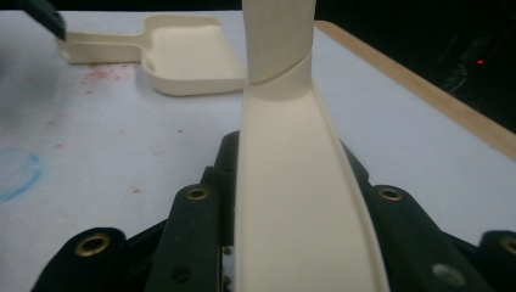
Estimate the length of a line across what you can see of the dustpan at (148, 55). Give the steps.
Physical span ≈ 17.9 cm
Edge pixels: (62, 55), (235, 55)
Span in the image = 235 - 62 = 173 px
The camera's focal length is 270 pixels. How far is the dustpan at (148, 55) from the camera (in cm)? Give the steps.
Depth = focal length × physical span / span in the image = 270 × 17.9 / 173 = 27.9 cm
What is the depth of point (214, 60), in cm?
30.7
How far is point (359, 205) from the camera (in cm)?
6.9
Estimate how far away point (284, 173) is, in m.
0.080
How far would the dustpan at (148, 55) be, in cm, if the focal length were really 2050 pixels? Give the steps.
Depth = focal length × physical span / span in the image = 2050 × 17.9 / 173 = 212.1 cm
